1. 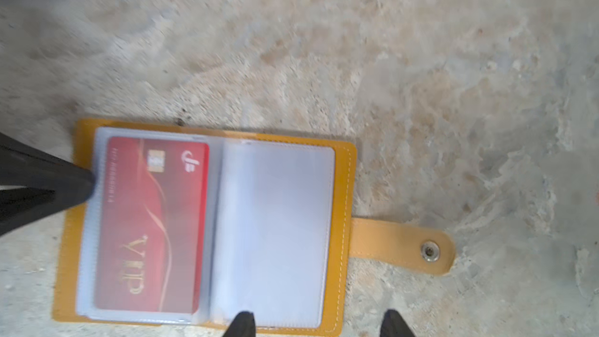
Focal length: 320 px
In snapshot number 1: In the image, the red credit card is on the left.
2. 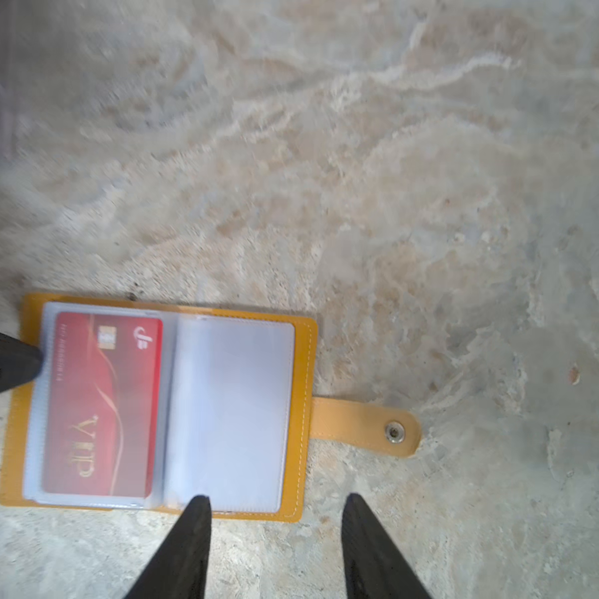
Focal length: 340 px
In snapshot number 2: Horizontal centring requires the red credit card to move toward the right.
